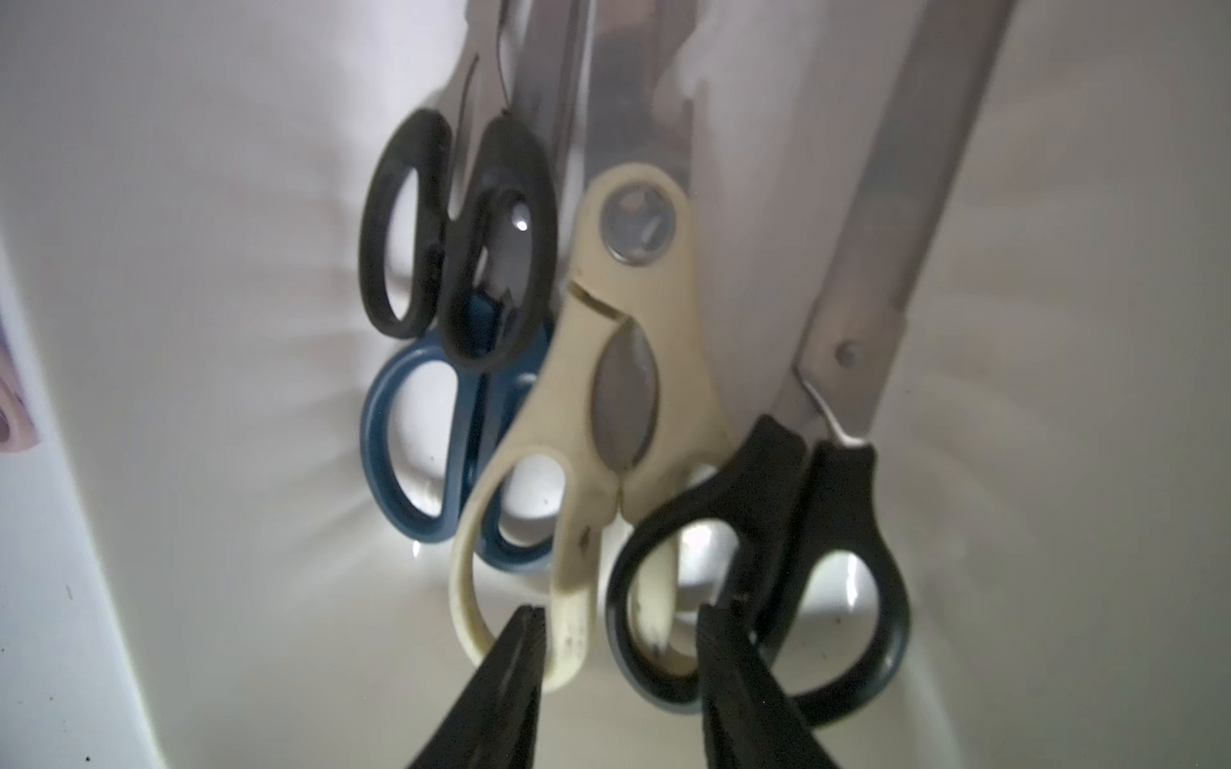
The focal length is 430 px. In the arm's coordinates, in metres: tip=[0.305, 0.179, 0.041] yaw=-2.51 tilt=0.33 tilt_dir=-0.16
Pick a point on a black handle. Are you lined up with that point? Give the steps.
Black handle: at (417, 150)
Going straight down, the gripper lands at: (620, 615)
Offset right in the picture ≈ -0.054 m
Offset up in the picture ≈ 0.098 m
Picture right, in the arm's axes = (cos(yaw), sin(yaw)) = (cos(-2.51), sin(-2.51)) = (-0.807, -0.590)
Picture up, in the arm's axes = (-sin(yaw), cos(yaw)) = (0.590, -0.807)
Move = offset right * picture right + offset up * picture up = -0.054 * (-0.807, -0.590) + 0.098 * (0.590, -0.807) = (0.101, -0.047) m
New position = tip + move = (0.305, 0.179) + (0.101, -0.047) = (0.406, 0.132) m
Length of the move = sqrt(0.101^2 + (-0.047)^2) = 0.111 m
Lined up (within 0.02 m)? 0.111 >= 0.02, so no
